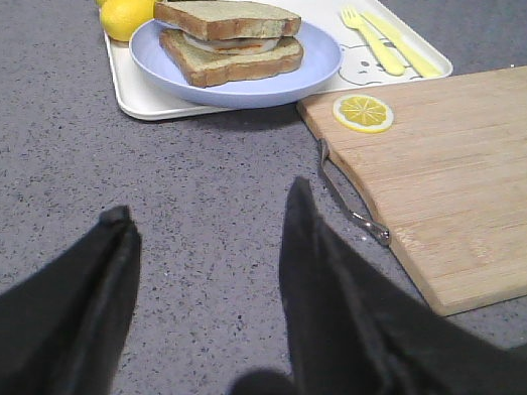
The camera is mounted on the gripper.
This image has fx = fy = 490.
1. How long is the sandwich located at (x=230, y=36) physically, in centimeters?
15 cm
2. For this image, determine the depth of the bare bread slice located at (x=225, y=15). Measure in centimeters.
49 cm
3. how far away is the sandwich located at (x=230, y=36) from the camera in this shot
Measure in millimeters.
479 mm
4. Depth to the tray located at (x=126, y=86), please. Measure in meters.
0.52 m
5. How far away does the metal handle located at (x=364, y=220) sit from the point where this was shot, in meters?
0.38 m
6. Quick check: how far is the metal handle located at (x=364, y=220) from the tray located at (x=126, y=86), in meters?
0.28 m
